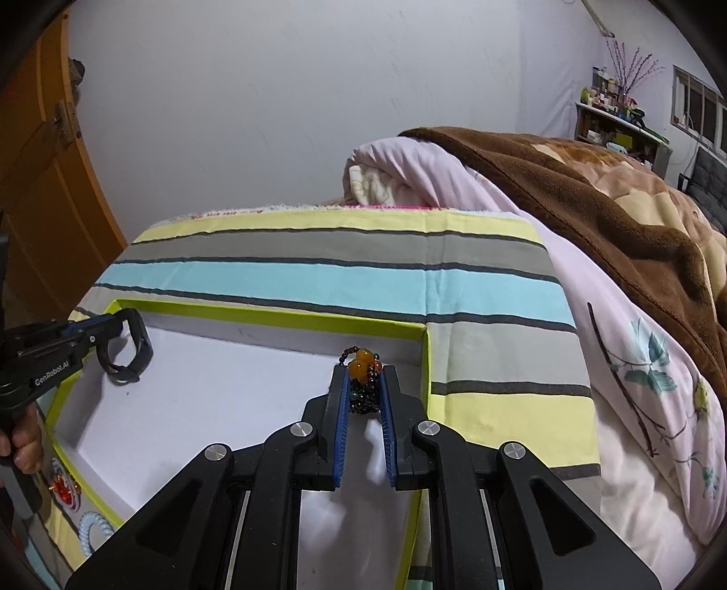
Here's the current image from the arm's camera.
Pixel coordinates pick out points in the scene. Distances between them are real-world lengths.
How far is pixel (543, 404) located from pixel (527, 114)?
1.826m
how far pixel (319, 405) from pixel (278, 302)
0.135m
Is the gap between the camera and pixel (319, 405) smaller than 0.15m?
Yes
how far away is pixel (526, 97) from the camera in this shot
1.085m
Looking at this photo, what's the depth of pixel (543, 404)?
0.127m
